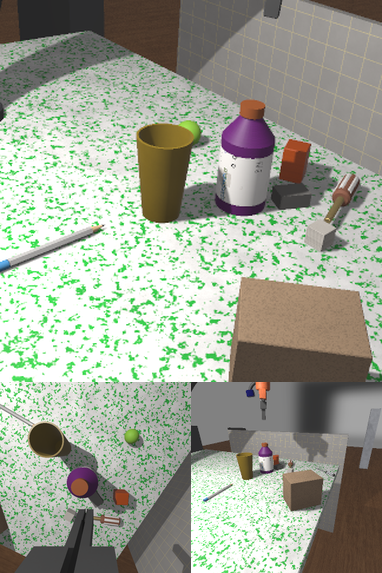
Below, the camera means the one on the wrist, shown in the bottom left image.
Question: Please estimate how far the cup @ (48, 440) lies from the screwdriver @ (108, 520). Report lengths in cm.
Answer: Somewhere around 27.2 centimeters.

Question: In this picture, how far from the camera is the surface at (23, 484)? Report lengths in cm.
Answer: Depth: 33.8 centimeters.

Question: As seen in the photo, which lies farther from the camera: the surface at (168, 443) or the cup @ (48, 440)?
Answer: The surface at (168, 443), by depth.

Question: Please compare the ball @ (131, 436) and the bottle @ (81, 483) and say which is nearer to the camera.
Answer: It looks like the bottle is nearer.

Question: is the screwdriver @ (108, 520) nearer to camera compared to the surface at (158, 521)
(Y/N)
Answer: Y

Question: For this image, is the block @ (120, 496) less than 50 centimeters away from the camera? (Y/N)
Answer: Y

